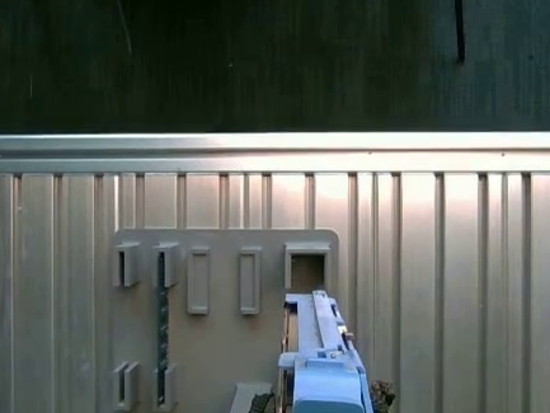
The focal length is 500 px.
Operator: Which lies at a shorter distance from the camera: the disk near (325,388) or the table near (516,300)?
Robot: disk
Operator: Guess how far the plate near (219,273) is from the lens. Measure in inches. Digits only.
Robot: 18.0
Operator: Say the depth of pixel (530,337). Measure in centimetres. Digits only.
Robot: 45.1
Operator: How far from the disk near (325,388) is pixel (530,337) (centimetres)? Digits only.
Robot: 39.6
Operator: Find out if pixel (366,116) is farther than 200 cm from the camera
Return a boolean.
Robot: False
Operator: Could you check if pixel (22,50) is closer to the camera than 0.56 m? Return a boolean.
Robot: False
